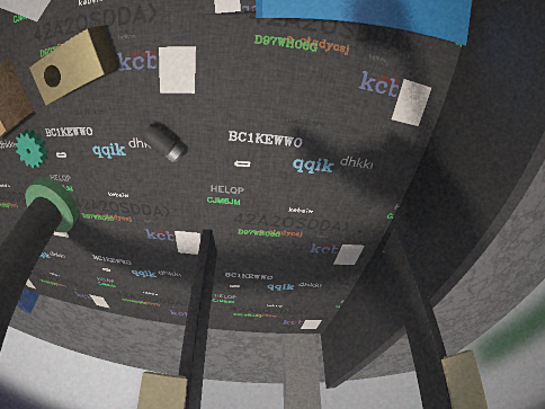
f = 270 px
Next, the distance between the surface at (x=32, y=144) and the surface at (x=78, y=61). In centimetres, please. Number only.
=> 14.6
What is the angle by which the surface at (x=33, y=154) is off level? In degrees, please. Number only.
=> 3
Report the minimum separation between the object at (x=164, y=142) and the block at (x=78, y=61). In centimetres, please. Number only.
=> 6.6
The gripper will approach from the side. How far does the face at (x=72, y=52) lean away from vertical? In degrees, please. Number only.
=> 90
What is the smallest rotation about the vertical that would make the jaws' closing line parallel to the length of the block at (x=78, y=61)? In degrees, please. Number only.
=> 12
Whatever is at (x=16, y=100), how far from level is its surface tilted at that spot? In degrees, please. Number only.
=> 90
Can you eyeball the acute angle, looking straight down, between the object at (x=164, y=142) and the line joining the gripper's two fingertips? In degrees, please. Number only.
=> 48
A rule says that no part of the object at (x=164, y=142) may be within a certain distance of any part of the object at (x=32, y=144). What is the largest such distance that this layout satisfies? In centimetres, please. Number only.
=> 14.9
